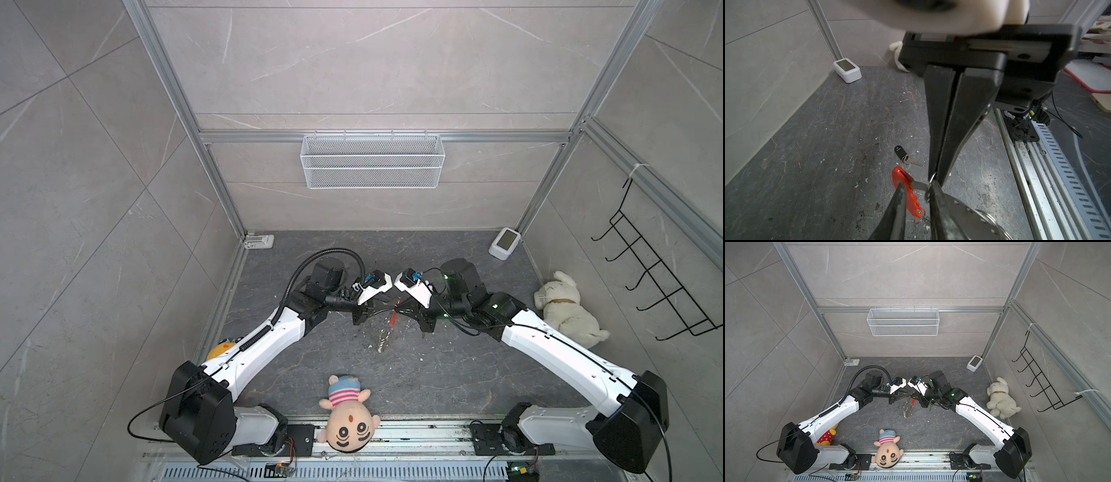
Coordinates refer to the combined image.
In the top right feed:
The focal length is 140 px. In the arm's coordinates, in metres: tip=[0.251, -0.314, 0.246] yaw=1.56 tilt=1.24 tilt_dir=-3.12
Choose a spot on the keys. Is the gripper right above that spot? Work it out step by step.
Keys: at (905, 156)
Spot straight below the gripper: (927, 230)
Error right in the picture ≈ -0.049 m
Error up in the picture ≈ 0.146 m
Picture right, in the arm's axes = (cos(yaw), sin(yaw)) = (cos(1.56), sin(1.56)) = (0.011, 1.000)
Picture up, in the arm's axes = (-sin(yaw), cos(yaw)) = (-1.000, 0.011)
Move = error right × picture right + error up × picture up = -0.049 × (0.011, 1.000) + 0.146 × (-1.000, 0.011) = (-0.147, -0.047) m
Target = tip + move = (0.251, -0.314) + (-0.147, -0.047) = (0.104, -0.361) m
Distance to move = √((-0.147)² + (-0.047)²) = 0.154 m
Lined up (within 0.02 m)? 0.154 ≥ 0.02, so no
